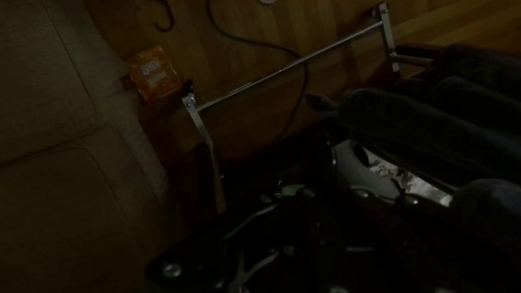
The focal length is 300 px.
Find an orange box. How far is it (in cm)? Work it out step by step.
Position in the image: (152, 74)
Opposite edges: (141, 52), (163, 96)
Apparent size = √((163 - 141)² + (96 - 52)²) = 49 px
Real size ≈ 15.4 cm
Distance from the camera = focal length · real size / apparent size = 300 · 15.4 / 49 = 94.3 cm
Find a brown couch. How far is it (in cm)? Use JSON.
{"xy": [91, 219], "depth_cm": 62.3}
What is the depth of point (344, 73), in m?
1.156
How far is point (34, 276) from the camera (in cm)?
64.0
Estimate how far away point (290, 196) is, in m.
0.133
